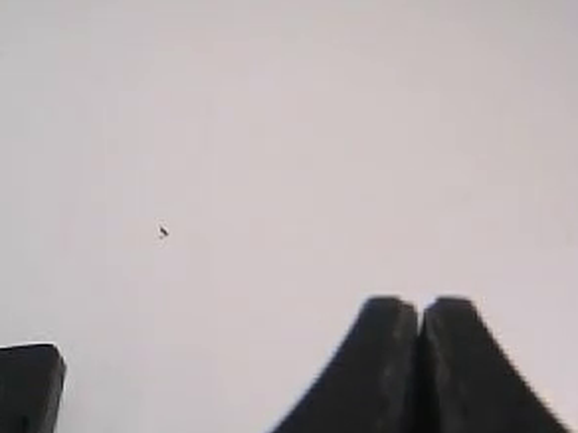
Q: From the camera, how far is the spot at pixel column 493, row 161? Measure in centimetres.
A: It's roughly 43.6cm from the lens.
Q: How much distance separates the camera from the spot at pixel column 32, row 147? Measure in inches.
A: The spot at pixel column 32, row 147 sits about 18.6in away.
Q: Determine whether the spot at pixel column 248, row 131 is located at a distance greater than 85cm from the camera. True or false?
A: False.
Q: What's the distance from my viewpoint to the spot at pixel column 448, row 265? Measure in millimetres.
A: About 384mm.
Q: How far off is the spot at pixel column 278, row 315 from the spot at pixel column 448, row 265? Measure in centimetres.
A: Estimated: 7.0cm.
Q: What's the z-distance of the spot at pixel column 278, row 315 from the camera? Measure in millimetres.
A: 372mm.
